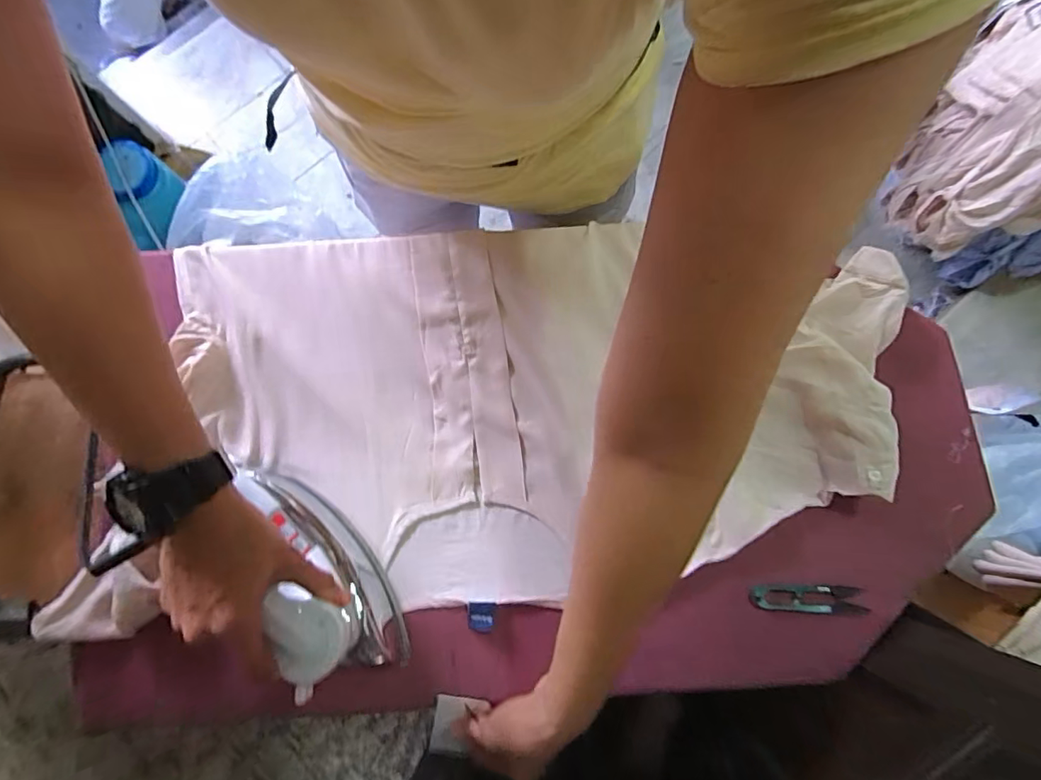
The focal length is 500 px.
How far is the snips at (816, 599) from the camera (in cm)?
45.1
